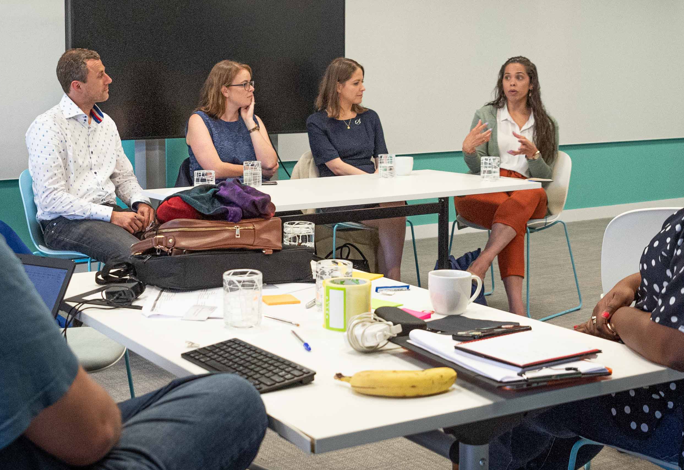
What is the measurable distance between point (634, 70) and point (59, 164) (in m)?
6.05

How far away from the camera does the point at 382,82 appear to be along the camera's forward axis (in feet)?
24.3

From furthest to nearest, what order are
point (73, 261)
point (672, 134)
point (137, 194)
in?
point (672, 134), point (137, 194), point (73, 261)

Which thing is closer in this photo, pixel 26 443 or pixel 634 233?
pixel 26 443

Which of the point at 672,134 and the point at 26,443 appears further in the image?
the point at 672,134

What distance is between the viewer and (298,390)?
67.1 inches

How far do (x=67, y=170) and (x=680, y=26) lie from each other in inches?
259

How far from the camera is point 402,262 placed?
674 centimetres

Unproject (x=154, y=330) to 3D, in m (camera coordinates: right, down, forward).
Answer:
(-0.39, 0.20, 2.08)

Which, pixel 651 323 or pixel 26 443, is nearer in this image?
pixel 26 443

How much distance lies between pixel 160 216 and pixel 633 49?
275 inches

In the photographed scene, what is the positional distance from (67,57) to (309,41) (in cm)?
227

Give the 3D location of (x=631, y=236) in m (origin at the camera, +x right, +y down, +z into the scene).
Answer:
(0.87, 0.00, 3.01)

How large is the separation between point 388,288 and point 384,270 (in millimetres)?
3348

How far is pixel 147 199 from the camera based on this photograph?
4.34 meters

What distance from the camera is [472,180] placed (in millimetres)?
5019

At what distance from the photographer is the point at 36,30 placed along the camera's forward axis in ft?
19.8

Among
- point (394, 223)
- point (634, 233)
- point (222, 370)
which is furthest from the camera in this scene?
point (394, 223)

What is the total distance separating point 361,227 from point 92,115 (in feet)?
5.78

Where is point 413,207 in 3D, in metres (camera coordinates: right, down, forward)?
(0.34, -0.13, 4.70)

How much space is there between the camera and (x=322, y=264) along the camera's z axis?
250cm

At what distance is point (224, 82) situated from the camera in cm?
523

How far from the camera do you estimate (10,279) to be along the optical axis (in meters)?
1.15
